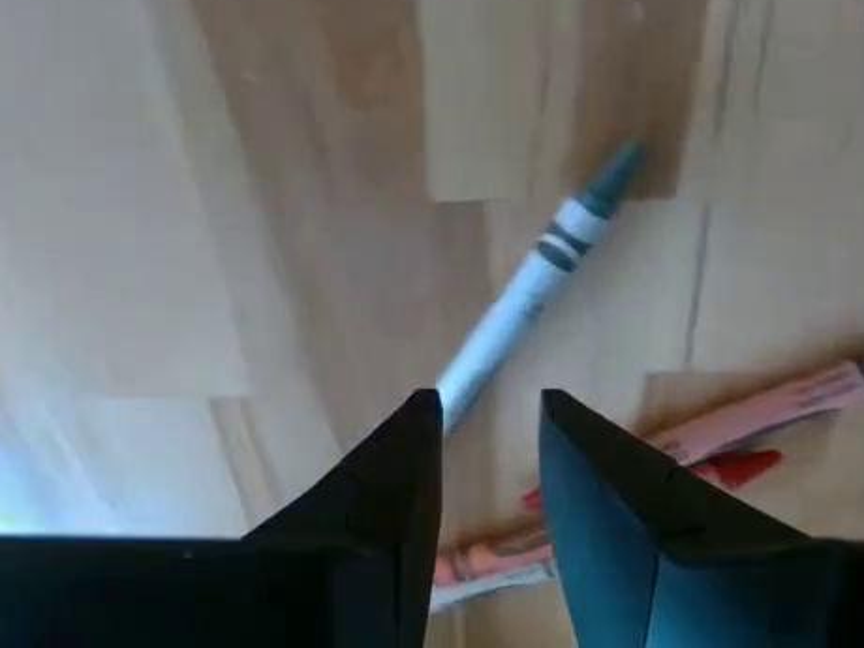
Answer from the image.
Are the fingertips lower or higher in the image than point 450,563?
higher

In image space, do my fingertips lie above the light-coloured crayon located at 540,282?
no

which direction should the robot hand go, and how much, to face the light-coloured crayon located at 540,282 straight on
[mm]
9 to the right, 22 up

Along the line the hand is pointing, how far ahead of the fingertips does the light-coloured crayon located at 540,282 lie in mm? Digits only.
14

